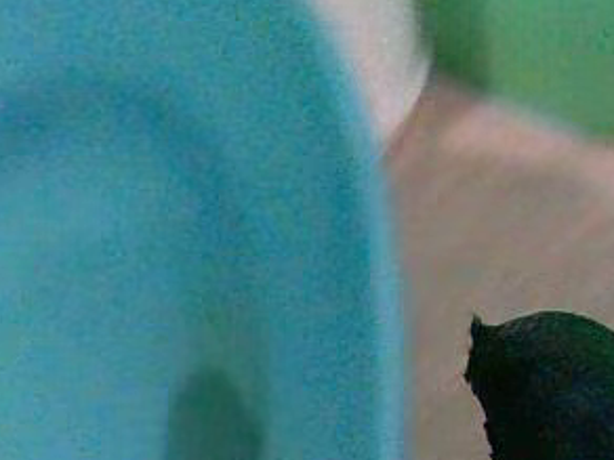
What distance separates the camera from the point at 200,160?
13.7 cm

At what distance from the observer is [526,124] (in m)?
0.277

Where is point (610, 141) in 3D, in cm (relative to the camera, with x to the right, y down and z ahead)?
(8.3, -2.4, 25.6)

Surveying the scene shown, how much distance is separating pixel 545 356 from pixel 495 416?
10mm

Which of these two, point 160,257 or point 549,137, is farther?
point 549,137

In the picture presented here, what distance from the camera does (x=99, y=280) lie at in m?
0.159

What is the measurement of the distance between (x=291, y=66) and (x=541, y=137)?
173 millimetres

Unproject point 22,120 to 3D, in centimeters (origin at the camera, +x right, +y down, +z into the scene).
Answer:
(-6.5, -2.5, 19.2)

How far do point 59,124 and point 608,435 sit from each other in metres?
0.136

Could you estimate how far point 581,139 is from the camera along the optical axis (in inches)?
10.40

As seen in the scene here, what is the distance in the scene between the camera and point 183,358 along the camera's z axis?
0.444 feet

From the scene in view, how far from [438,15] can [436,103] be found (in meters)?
0.026

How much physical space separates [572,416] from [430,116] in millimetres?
202

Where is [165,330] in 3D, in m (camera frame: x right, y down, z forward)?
(-0.024, 0.017, 0.141)

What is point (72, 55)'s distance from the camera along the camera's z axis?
0.180 metres

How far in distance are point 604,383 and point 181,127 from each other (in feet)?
0.280

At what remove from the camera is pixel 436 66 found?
11.03 inches

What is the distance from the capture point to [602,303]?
224 mm

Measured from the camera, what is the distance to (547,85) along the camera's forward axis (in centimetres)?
26.4
